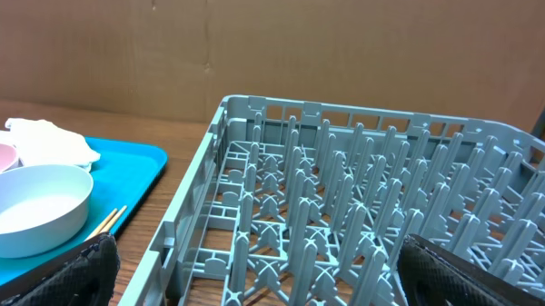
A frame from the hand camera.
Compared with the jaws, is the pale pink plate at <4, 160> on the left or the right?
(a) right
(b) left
b
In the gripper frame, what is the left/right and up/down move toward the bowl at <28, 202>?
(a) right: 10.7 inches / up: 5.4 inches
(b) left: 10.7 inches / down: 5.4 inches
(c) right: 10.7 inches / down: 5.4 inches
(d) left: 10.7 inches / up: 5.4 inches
b
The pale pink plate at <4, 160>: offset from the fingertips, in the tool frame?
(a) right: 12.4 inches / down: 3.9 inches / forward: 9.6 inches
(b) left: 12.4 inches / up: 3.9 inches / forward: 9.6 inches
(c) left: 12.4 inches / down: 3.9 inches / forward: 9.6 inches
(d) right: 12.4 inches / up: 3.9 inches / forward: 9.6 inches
c
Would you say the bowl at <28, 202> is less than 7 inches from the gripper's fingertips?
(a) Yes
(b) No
b
